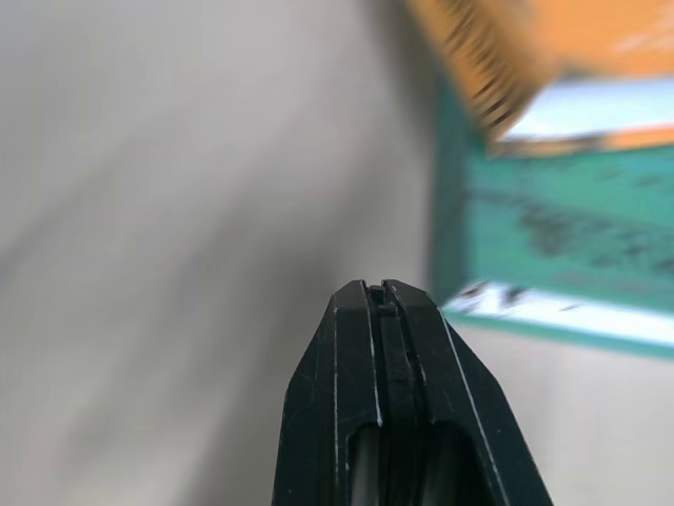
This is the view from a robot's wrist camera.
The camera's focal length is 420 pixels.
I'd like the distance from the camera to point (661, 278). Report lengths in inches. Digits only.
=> 4.7
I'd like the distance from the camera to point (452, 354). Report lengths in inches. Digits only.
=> 2.6
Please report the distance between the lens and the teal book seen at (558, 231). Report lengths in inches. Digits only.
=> 4.8
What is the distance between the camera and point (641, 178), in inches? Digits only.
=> 5.1
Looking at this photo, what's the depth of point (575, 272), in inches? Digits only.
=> 4.7
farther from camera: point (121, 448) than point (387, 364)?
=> Yep.
